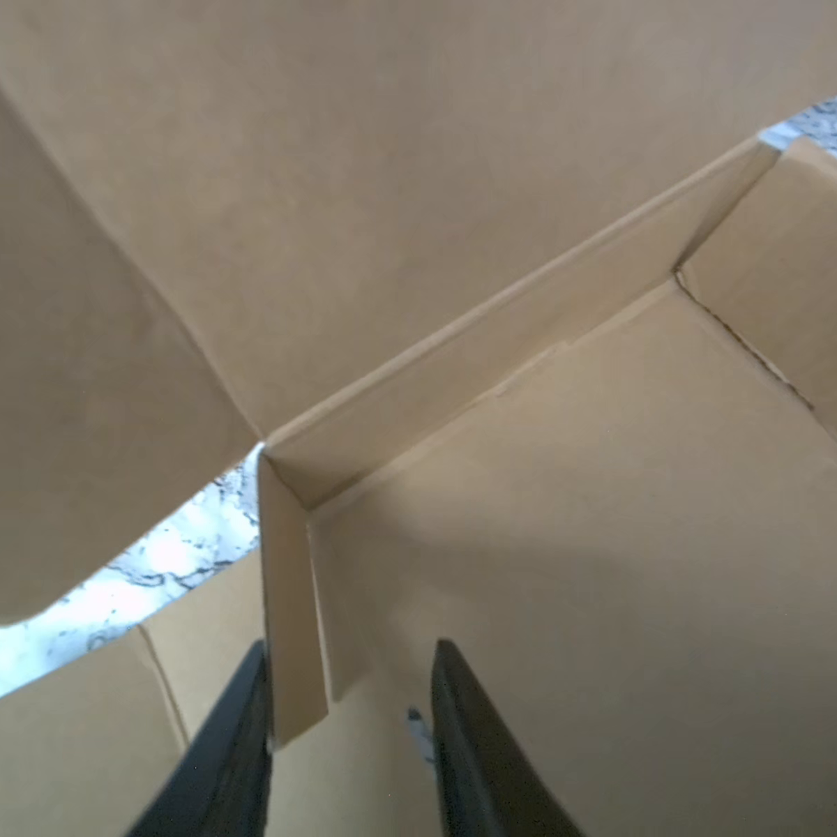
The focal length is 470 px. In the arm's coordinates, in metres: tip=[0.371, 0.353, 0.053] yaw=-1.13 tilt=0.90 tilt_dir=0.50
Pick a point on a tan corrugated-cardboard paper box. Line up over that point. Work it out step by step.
Tan corrugated-cardboard paper box: at (638, 399)
Where the gripper would land: (371, 666)
Offset right in the image ≈ 0.086 m
Offset up in the image ≈ 0.073 m
Image right, in the arm's axes = (cos(yaw), sin(yaw)) = (cos(-1.13), sin(-1.13)) = (0.427, -0.904)
Image up, in the arm's axes = (-sin(yaw), cos(yaw)) = (0.904, 0.427)
Move = offset right * image right + offset up * image up = 0.086 * (0.427, -0.904) + 0.073 * (0.904, 0.427) = (0.103, -0.047) m
Target = tip + move = (0.371, 0.353) + (0.103, -0.047) = (0.474, 0.306) m
Distance to move = sqrt(0.103^2 + (-0.047)^2) = 0.113 m
Lined up before the move (within 0.02 m)? 0.113 >= 0.02, so no
